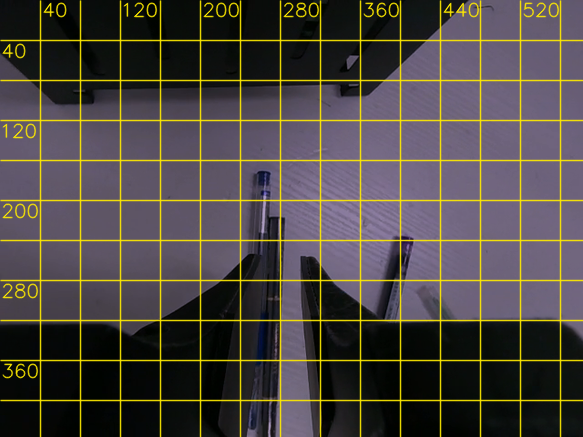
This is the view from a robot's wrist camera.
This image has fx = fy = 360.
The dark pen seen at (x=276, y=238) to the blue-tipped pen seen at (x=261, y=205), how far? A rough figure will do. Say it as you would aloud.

Two centimetres

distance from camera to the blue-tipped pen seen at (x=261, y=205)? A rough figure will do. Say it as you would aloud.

Twenty-one centimetres

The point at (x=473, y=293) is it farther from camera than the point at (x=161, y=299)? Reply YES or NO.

YES

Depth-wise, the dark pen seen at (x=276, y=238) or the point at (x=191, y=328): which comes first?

The point at (x=191, y=328)

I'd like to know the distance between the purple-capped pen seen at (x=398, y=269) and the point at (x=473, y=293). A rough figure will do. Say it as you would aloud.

Six centimetres

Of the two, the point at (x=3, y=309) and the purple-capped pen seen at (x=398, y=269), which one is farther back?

The purple-capped pen seen at (x=398, y=269)

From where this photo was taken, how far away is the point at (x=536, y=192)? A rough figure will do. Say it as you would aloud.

Twenty-seven centimetres

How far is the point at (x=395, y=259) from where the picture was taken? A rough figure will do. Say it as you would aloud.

Twenty-three centimetres

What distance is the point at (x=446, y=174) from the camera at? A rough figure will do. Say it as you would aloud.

Twenty-five centimetres

